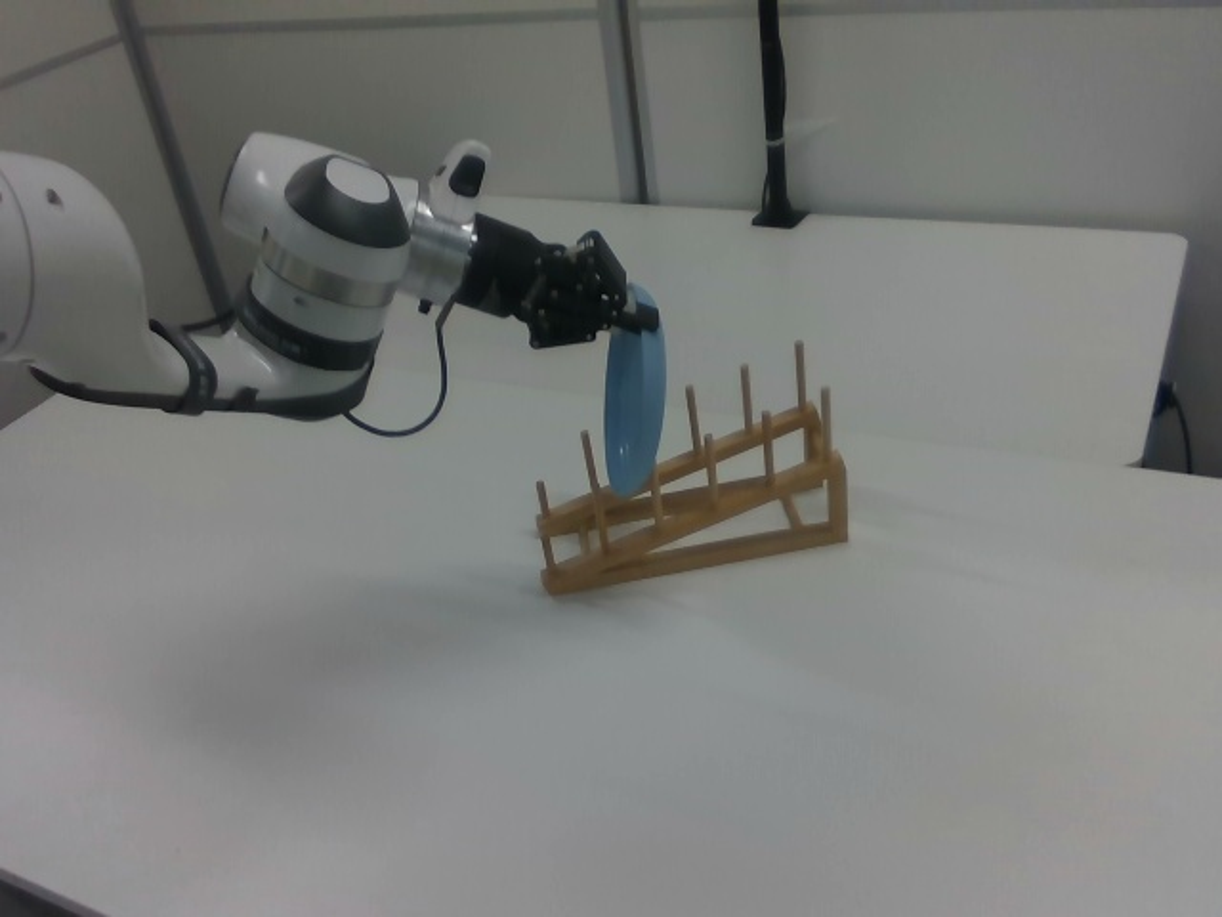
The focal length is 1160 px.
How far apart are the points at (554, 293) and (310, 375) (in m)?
0.224
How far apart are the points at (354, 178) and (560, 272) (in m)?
0.192
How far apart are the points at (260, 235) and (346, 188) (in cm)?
7.3
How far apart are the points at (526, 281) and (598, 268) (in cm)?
6.0
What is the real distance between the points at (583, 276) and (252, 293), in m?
0.270
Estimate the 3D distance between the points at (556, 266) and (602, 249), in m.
0.040
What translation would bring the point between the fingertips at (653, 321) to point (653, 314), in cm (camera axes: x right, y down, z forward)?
-0.1, -0.5, -1.7
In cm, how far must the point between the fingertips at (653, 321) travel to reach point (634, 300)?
3.0
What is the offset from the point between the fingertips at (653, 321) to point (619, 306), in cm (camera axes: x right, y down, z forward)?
-3.0, -0.9, -3.3
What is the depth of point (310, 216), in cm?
77.7
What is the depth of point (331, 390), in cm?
83.6
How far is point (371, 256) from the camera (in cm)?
79.1
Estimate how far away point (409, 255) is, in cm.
88.6
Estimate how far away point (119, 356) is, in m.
0.672
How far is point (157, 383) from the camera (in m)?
0.720
